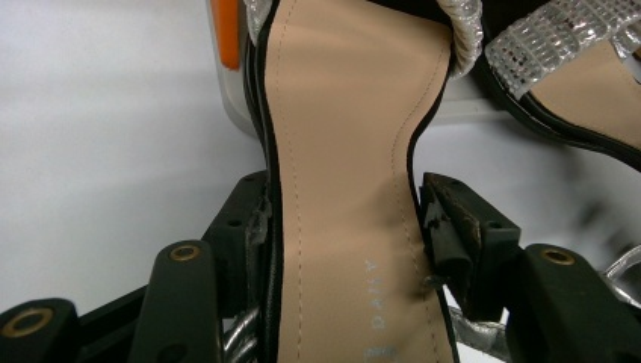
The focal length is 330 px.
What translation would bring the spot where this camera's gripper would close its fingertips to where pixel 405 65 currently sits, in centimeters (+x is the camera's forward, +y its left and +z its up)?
(0.6, -2.2, 5.0)

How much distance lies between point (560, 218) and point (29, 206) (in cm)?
27.0

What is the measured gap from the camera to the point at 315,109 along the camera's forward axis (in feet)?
0.321

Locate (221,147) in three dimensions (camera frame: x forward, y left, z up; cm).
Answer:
(14.5, 4.4, 1.5)

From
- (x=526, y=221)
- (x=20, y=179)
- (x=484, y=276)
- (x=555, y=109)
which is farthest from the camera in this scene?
(x=526, y=221)

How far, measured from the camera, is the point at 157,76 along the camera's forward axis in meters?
0.143

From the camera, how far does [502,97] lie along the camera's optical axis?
0.175 meters

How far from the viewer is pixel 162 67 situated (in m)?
0.145

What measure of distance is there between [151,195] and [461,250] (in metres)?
0.115

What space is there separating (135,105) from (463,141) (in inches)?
6.75

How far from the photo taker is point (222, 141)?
0.146m

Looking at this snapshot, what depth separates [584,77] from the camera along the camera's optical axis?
184 millimetres

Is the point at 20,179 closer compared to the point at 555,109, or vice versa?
the point at 20,179

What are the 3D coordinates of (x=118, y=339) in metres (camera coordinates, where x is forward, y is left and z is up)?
(0.061, 0.038, -0.030)

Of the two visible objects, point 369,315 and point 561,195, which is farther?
point 561,195

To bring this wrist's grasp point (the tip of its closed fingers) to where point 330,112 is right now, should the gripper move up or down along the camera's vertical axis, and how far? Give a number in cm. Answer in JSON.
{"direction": "up", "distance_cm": 2.8}

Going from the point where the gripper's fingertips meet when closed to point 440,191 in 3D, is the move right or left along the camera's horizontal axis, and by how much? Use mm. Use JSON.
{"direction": "right", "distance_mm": 23}

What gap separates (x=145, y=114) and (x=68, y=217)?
4.9 centimetres

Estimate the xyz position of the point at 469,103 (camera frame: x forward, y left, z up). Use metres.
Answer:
(0.188, -0.086, 0.045)

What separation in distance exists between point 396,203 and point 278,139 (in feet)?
0.122

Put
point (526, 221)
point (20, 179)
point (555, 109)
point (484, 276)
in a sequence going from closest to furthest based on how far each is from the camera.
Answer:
point (484, 276) < point (20, 179) < point (555, 109) < point (526, 221)

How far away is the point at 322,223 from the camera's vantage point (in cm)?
8.5

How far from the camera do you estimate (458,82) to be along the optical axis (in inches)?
7.56

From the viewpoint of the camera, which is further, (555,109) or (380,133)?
(555,109)

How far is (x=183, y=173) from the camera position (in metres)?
0.137

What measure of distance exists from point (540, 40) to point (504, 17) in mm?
29

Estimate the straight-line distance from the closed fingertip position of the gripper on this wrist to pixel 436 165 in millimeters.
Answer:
89
